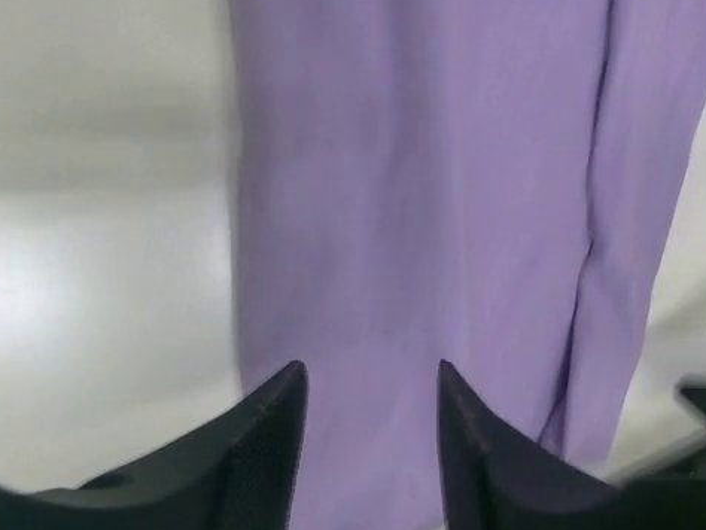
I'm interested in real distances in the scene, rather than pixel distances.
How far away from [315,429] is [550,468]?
0.18 meters

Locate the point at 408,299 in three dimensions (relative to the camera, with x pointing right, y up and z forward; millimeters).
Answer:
(24, -15, 250)

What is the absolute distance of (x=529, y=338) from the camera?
31.1 cm

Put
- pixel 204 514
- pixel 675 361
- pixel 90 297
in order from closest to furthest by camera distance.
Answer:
pixel 204 514, pixel 90 297, pixel 675 361

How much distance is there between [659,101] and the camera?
287mm

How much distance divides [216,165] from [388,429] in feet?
0.49

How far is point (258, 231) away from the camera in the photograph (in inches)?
7.96

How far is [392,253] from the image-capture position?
9.28 inches

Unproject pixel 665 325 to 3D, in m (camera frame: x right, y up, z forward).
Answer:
(0.218, -0.042, 0.393)

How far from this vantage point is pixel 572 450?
1.231 ft

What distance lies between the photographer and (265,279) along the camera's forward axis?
0.21m

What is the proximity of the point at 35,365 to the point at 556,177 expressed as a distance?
0.733 ft

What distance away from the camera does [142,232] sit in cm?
18.7

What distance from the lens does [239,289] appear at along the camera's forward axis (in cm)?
20.9

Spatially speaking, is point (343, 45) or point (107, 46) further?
point (343, 45)

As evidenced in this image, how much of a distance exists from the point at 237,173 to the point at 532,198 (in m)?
0.14

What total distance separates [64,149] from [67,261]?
0.109ft

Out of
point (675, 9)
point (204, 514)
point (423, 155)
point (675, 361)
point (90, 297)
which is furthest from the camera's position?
point (675, 361)

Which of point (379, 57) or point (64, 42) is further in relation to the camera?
point (379, 57)

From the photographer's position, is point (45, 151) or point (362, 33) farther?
point (362, 33)

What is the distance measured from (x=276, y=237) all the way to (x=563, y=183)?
0.482ft

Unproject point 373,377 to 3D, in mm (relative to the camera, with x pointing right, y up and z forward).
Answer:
(9, -50, 256)

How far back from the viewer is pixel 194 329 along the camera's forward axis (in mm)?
210
